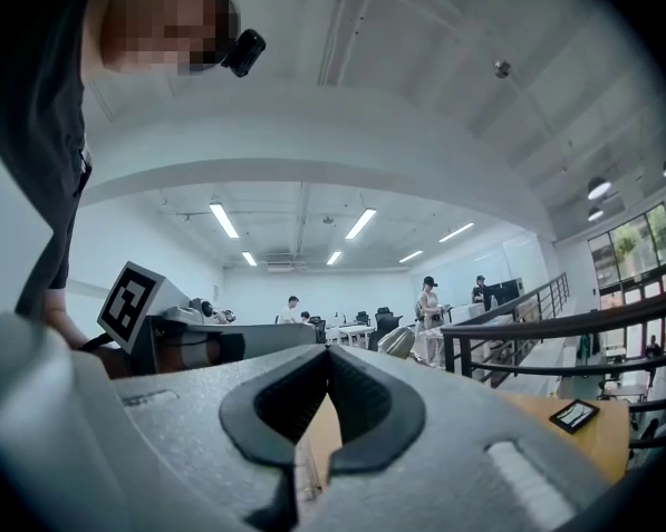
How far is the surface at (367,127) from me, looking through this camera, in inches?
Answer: Around 48.7 in.
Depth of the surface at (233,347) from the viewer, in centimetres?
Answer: I'd say 11.5 cm.
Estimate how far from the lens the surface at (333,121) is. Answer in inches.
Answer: I'd estimate 45.5 in.
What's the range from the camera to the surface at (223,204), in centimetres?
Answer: I'd say 298.8 cm.
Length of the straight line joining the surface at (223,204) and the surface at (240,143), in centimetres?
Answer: About 268.1 cm.
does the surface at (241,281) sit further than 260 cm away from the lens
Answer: Yes.
